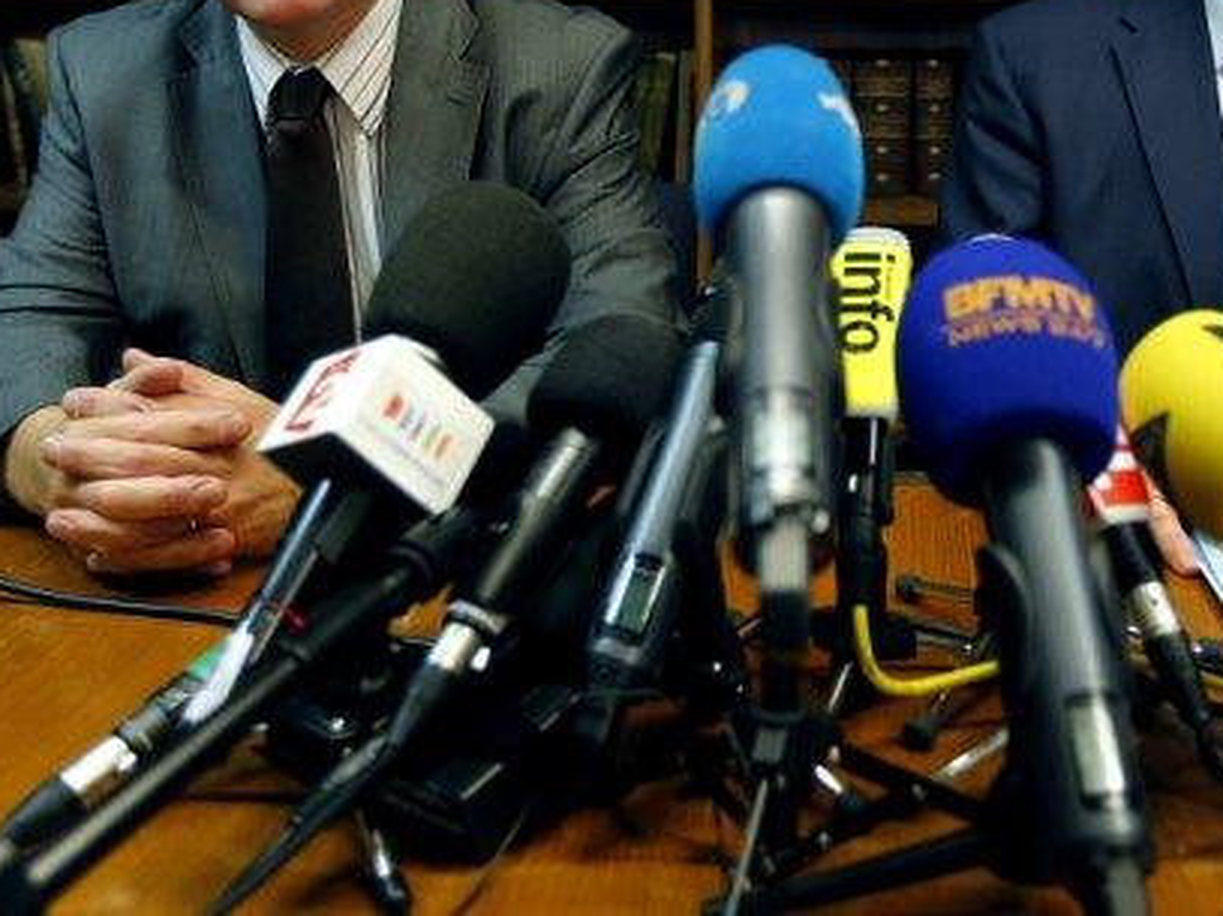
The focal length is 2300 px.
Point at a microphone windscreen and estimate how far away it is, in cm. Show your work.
Location: (1005, 361)
Endpoints: (978, 500), (993, 238)
Apparent size = √((993 − 978)² + (500 − 238)²) = 262 px
Actual size ≈ 8.9 cm
Distance = focal length × actual size / apparent size = 2300 × 8.9 / 262 = 78.1 cm
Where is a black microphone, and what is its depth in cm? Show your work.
Location: (1038, 575)
Endpoints: (984, 238), (1098, 905)
Apparent size = √((1098 − 984)² + (905 − 238)²) = 677 px
Actual size ≈ 22.2 cm
Distance = focal length × actual size / apparent size = 2300 × 22.2 / 677 = 75.4 cm
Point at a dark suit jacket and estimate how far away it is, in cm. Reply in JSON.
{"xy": [199, 193], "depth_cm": 141.4}
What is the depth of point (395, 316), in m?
0.853
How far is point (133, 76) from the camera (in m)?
1.443
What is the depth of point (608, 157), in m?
1.458
